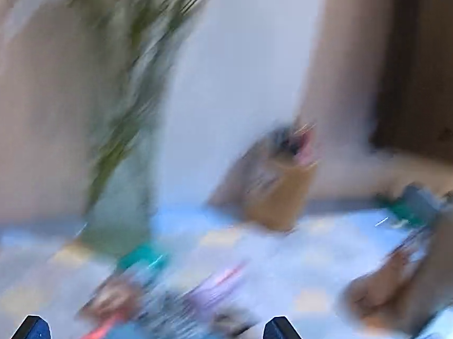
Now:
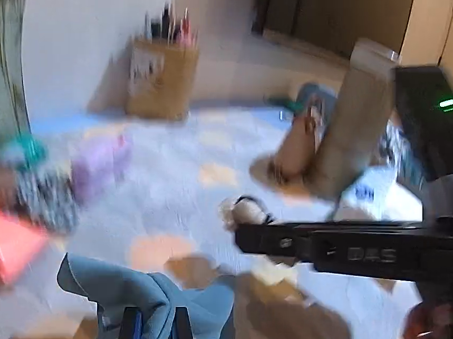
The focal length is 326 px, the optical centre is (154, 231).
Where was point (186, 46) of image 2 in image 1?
[305, 165]
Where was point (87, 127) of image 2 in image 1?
[206, 228]
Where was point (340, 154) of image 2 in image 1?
[421, 294]
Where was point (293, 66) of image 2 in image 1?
[401, 167]
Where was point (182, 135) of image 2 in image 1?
[289, 247]
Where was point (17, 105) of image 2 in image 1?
[147, 209]
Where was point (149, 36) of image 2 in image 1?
[273, 144]
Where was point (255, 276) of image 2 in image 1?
out of view
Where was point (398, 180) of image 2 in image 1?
out of view
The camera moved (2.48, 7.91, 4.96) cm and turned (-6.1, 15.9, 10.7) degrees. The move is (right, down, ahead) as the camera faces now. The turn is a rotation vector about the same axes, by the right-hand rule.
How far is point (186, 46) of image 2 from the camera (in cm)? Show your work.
Match in image 1: (305, 165)
Lens distortion: too large to triangulate
Depth ≈ 37.2 cm
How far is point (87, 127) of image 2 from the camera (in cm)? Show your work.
Match in image 1: (206, 228)
Lens distortion: too large to triangulate
Depth ≈ 39.5 cm
